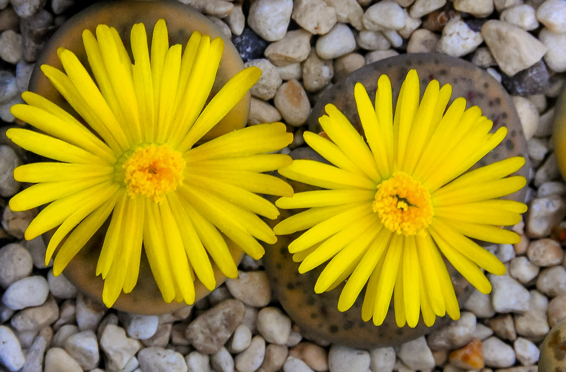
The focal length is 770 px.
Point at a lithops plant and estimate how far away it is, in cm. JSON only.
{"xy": [343, 97], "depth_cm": 10.5}
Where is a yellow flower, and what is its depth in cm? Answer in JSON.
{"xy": [149, 162], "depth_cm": 8.6}
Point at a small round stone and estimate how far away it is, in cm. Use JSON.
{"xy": [274, 325], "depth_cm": 10.8}
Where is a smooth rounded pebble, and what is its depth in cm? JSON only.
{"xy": [512, 46], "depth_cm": 10.9}
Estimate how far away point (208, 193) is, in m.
0.090
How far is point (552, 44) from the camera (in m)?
0.111
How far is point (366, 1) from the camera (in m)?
0.111
